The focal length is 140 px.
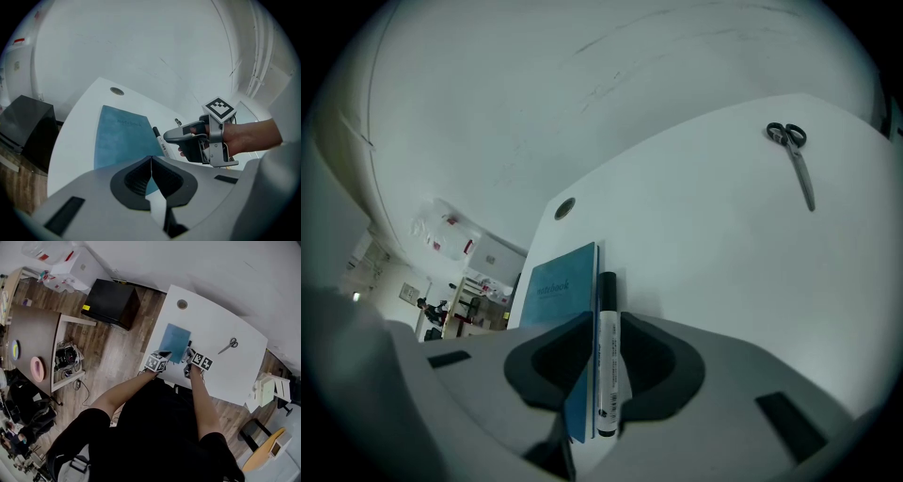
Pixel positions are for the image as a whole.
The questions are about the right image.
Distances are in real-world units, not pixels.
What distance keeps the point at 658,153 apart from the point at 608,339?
29.2 centimetres

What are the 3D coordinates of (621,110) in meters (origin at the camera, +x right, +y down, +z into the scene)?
(0.057, -0.425, 0.364)

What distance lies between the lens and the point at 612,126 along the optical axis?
1.337 ft

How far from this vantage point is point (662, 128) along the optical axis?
1.288ft

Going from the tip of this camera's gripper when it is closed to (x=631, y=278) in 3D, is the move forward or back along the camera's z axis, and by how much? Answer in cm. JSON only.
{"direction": "forward", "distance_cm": 3.2}

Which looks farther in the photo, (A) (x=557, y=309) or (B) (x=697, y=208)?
(A) (x=557, y=309)

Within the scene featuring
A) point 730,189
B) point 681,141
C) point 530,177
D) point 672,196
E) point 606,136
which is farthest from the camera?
point 530,177

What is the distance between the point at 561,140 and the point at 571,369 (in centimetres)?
60.5

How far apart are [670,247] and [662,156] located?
0.18m

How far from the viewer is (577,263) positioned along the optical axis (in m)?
0.18

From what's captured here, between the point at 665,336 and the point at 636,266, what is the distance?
0.08 m

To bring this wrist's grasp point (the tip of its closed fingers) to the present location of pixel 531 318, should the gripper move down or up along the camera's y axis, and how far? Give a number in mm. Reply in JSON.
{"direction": "down", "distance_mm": 56}

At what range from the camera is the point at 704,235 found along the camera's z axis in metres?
0.12

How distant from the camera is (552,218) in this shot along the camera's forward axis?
33.8 cm

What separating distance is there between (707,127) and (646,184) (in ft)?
0.61

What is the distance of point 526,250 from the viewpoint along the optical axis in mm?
1020

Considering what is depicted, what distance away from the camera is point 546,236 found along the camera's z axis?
308 millimetres

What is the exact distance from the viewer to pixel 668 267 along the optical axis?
0.401 ft

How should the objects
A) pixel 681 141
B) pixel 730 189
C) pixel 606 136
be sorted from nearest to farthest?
pixel 730 189 < pixel 681 141 < pixel 606 136

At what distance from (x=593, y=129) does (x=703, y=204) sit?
1.549 feet

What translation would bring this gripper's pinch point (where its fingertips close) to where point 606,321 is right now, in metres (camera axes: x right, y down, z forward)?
(0.009, 0.020, 0.013)

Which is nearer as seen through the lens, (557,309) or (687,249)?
(687,249)

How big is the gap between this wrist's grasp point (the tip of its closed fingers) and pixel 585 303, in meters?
0.03

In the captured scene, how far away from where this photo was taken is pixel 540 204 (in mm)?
686

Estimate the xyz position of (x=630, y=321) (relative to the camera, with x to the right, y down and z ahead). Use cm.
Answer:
(1.9, 5.6, 9.1)

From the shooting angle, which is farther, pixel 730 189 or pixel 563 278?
pixel 563 278

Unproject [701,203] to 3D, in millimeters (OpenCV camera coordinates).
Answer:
(105, -40, 133)
